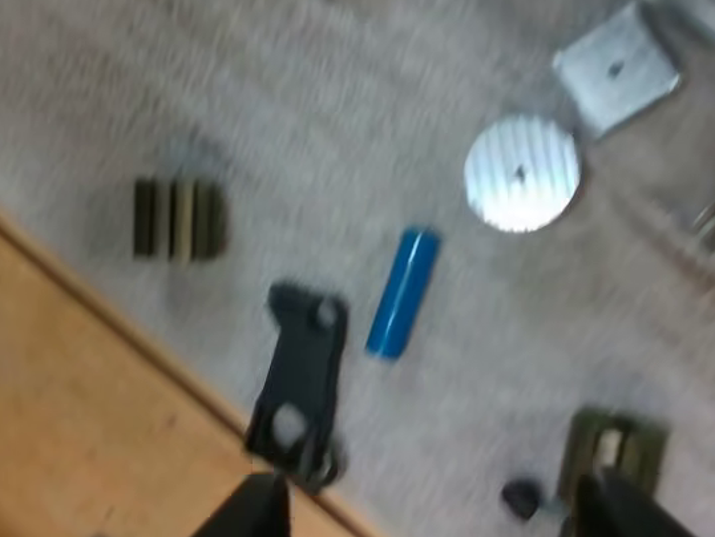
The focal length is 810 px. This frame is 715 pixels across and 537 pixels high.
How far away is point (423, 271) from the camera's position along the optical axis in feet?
1.249

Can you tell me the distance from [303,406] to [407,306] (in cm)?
7.3

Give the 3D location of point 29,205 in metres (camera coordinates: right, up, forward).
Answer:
(-0.181, 0.035, 0.462)

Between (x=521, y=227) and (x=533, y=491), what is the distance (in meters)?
0.122

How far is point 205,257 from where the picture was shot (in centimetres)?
40.6

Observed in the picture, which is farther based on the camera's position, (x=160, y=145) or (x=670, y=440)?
(x=160, y=145)

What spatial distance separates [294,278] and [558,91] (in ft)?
0.514

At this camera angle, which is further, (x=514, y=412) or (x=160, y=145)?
(x=160, y=145)

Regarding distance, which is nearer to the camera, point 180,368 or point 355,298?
point 355,298

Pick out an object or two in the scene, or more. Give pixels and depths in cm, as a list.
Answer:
- round disc [522, 172]: 34.8 cm
- black bracket [301, 383]: 40.1 cm
- square metal block [617, 68]: 33.4 cm

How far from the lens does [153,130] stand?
0.435 meters

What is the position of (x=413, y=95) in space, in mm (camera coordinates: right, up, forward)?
(27, 83, 390)

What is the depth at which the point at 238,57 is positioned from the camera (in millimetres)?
418

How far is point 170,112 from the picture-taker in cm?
43.1

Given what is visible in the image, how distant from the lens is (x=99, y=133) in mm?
446

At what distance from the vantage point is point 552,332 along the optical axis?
373 mm

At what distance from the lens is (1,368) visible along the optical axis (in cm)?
47.4

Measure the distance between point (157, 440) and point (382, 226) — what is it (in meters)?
0.172
